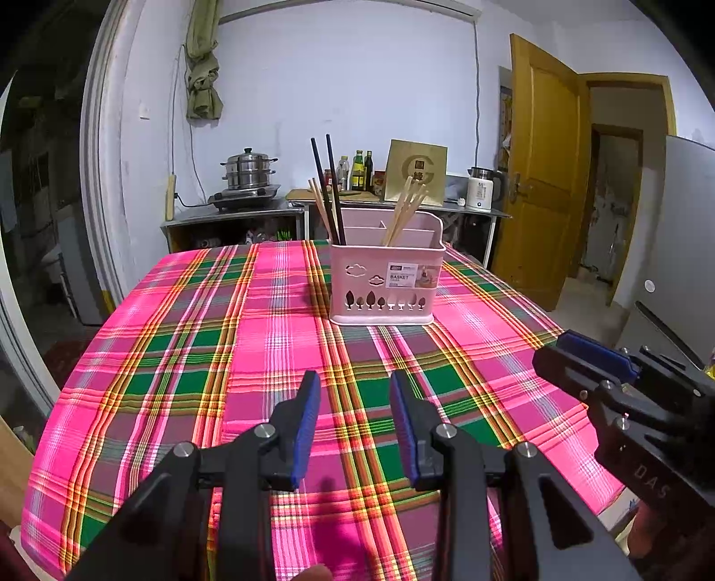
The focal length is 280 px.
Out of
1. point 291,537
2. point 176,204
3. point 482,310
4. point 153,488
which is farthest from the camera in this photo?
point 176,204

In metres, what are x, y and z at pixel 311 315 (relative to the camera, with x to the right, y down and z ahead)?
(-0.059, 0.011, 0.385)

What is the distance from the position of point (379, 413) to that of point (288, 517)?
0.414 ft

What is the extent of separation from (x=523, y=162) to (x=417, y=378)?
1.59 metres

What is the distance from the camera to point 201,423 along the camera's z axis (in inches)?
8.34

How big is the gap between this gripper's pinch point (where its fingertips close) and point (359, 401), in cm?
13.5

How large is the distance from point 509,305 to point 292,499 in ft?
1.44

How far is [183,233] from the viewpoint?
122.1 cm

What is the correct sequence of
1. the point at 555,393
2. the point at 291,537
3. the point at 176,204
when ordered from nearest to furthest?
the point at 291,537 → the point at 555,393 → the point at 176,204

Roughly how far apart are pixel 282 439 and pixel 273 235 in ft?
4.24

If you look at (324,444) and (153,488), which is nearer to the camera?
(153,488)

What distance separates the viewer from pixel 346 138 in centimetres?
142.3

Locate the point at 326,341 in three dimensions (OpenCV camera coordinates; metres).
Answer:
(-0.033, 0.041, 0.331)

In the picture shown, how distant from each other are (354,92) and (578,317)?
2423mm

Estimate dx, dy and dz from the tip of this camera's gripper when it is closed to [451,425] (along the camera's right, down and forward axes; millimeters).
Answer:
(31, 3, -53)

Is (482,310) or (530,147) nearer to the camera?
(482,310)

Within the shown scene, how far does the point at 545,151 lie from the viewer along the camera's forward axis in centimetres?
117.7

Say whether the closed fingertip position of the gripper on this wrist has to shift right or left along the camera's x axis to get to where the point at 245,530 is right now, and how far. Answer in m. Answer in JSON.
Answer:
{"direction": "left", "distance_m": 0.023}

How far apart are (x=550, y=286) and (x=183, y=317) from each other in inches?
88.04

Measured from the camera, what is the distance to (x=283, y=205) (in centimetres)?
123.0

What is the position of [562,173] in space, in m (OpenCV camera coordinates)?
(1.385, -0.885, 1.260)

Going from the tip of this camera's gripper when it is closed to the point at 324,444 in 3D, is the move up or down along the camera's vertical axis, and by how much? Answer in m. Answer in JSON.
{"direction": "down", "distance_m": 0.080}

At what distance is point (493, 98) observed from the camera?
4.262 feet

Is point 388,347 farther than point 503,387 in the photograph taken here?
Yes

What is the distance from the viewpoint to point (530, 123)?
108.3cm

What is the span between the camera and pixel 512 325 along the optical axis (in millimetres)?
374

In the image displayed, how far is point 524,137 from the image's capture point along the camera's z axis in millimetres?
1131
